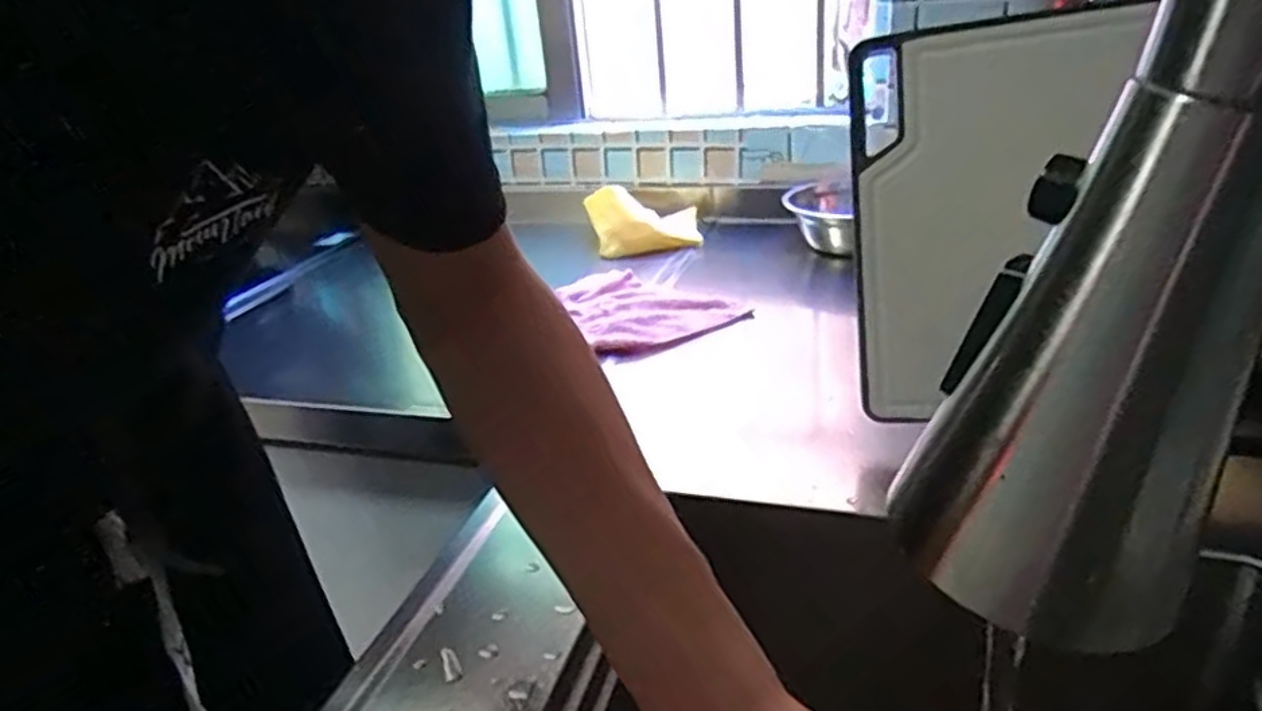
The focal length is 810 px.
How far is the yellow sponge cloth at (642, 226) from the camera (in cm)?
106.9
